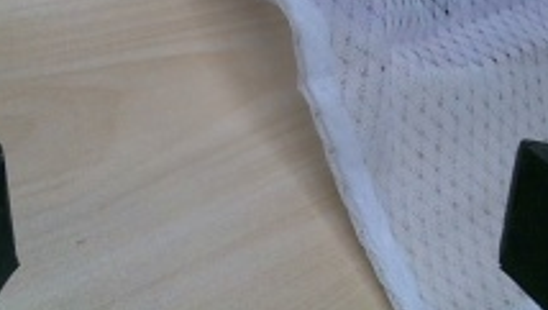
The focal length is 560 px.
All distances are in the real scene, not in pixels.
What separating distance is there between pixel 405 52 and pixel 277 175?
0.226 feet

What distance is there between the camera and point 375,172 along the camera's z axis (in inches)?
7.68

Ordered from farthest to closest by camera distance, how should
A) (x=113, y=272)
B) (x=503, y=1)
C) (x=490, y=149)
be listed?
1. (x=503, y=1)
2. (x=490, y=149)
3. (x=113, y=272)

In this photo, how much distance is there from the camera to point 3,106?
16.5cm

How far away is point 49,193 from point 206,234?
0.159 feet

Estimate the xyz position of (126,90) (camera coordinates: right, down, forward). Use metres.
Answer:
(-0.050, -0.022, 0.183)

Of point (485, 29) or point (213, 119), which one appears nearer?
point (213, 119)

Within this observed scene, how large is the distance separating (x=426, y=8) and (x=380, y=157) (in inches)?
2.87

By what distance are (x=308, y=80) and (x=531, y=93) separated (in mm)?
97

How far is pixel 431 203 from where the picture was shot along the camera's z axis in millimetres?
201

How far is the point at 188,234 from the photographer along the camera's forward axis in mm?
169

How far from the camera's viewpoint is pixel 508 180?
0.21m

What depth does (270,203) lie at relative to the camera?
0.601ft

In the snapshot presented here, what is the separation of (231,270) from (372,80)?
0.273ft

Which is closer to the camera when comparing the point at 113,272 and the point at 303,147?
the point at 113,272

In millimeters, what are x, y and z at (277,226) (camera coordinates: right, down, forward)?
(1, 23, 181)

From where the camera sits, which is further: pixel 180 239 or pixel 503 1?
pixel 503 1

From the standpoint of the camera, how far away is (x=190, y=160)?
0.18m

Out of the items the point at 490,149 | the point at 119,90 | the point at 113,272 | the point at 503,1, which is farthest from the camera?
the point at 503,1

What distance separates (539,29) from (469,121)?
6.2 cm

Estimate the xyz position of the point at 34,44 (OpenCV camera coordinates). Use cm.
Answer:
(-8.1, -3.7, 17.9)

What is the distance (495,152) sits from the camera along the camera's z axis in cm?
21.5

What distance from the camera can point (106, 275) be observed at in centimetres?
15.4
